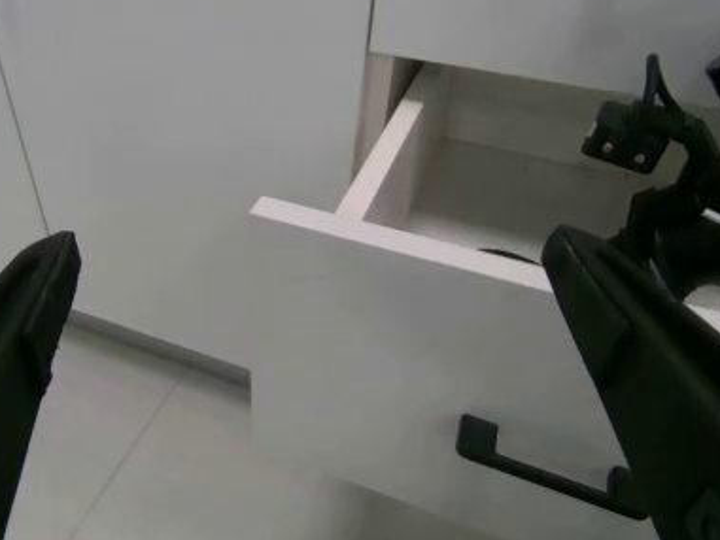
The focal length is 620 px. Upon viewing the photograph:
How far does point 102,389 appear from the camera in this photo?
32.38 inches

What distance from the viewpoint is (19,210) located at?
722 millimetres

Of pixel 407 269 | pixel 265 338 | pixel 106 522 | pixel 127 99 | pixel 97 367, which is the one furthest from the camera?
pixel 97 367

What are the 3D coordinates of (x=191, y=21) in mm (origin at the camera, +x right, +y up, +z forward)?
(-146, 215, 528)

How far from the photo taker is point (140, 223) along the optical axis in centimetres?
67.8

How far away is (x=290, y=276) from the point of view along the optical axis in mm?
331

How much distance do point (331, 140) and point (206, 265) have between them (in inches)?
8.77

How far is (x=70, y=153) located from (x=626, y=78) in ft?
1.74

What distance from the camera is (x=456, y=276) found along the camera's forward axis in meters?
0.30

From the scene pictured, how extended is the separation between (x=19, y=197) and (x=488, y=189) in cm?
54.6

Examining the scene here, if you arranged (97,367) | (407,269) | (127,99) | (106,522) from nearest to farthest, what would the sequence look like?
(407,269) < (127,99) < (106,522) < (97,367)

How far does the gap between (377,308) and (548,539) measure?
19.9 centimetres

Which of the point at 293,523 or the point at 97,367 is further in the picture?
the point at 97,367

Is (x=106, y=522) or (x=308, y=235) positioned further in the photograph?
(x=106, y=522)

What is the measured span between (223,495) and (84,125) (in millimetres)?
463

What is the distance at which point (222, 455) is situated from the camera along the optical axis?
77.4 cm

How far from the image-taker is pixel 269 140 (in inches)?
22.58

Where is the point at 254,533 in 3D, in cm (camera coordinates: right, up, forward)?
(-12.6, -31.2, 71.1)

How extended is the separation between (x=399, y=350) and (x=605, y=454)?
119mm

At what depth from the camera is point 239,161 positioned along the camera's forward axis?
594mm

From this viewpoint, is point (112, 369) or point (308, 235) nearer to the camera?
point (308, 235)

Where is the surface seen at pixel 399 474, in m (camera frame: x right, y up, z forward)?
(0.024, -0.134, 0.408)

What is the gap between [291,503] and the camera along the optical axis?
74.2 centimetres
